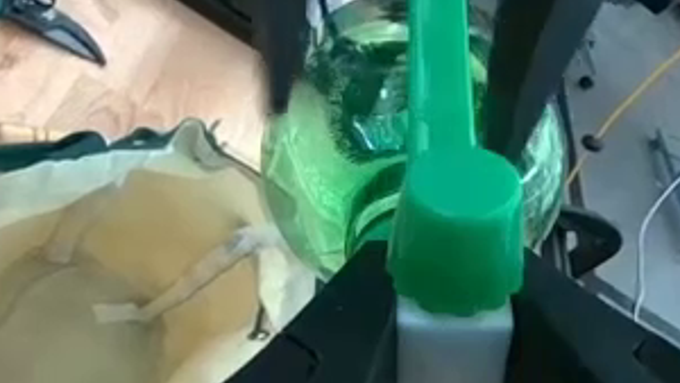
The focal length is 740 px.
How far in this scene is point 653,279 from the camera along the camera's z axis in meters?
2.68

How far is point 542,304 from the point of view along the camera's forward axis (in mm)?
82

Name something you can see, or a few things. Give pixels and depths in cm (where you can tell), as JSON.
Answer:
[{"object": "bag", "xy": [168, 288]}, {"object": "green nozzle cap", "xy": [454, 207], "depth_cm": 8.2}]

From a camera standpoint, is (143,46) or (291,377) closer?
(291,377)

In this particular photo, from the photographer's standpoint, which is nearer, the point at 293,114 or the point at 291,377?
the point at 291,377

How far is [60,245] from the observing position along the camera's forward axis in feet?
1.31

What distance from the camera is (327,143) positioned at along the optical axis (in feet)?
0.46

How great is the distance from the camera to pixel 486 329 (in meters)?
0.09

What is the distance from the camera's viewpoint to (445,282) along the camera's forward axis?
85mm

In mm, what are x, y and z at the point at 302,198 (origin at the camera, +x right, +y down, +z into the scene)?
(-7, 1, 143)

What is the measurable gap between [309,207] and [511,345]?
6.3cm

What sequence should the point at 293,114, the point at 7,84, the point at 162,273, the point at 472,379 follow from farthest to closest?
the point at 7,84, the point at 162,273, the point at 293,114, the point at 472,379

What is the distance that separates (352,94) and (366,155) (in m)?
0.01

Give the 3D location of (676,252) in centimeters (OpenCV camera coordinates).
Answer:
(136.5, 24.6, 292.6)

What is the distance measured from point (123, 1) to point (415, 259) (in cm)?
54.0

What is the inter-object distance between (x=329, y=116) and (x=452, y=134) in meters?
0.05

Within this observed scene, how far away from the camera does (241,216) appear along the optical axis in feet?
1.19

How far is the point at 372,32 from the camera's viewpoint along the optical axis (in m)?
0.15
